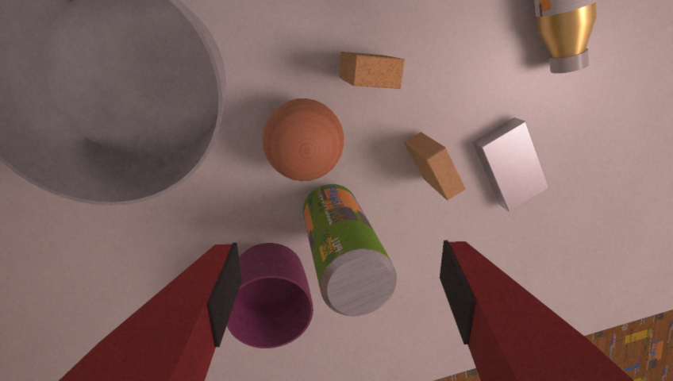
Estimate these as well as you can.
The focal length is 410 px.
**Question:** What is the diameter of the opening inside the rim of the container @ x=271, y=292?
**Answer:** Approximately 2.8 in.

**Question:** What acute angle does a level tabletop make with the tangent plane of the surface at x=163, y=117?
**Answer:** Approximately 0°.

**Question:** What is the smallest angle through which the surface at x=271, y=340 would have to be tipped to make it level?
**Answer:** Approximately 90°.

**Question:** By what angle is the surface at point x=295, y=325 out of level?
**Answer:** Approximately 89°.

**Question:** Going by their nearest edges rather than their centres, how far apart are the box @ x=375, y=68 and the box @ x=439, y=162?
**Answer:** Approximately 2.4 in.

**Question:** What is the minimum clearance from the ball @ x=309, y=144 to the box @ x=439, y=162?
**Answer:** Approximately 2.6 in.

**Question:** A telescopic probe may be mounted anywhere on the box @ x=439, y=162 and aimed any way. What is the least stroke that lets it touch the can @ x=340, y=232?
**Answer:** Approximately 2.6 in.

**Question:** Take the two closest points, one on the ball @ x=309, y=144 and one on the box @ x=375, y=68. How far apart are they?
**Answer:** Approximately 1.0 in.

